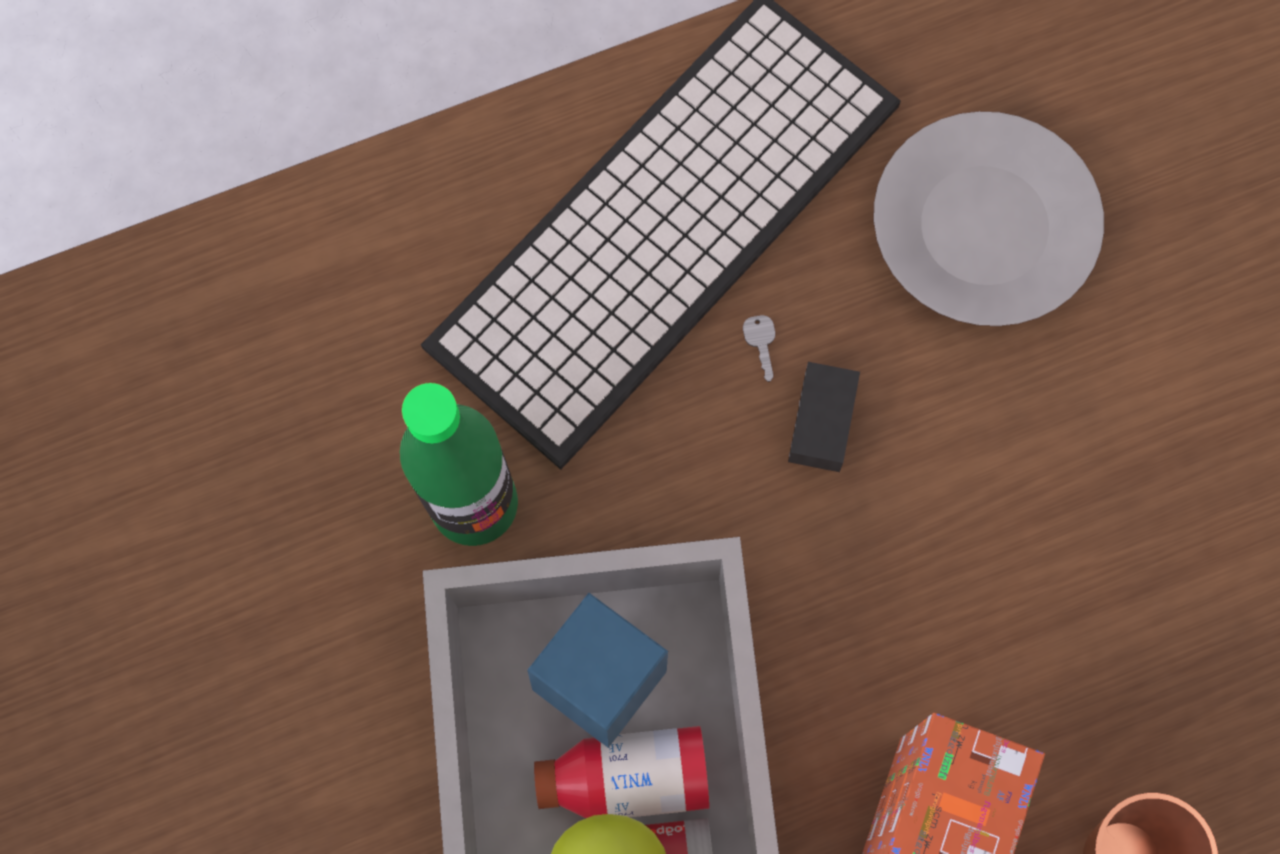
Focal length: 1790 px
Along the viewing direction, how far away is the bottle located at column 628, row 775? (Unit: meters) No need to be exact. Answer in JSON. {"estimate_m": 1.1}
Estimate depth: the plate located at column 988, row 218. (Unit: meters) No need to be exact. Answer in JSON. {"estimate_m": 1.3}
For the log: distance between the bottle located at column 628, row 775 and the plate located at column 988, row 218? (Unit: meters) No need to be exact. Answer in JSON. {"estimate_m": 0.5}
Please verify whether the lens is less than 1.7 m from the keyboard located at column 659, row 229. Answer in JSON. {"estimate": true}
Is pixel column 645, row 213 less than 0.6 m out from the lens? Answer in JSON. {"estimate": false}
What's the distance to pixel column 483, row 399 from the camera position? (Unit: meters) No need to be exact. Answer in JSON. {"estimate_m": 1.2}
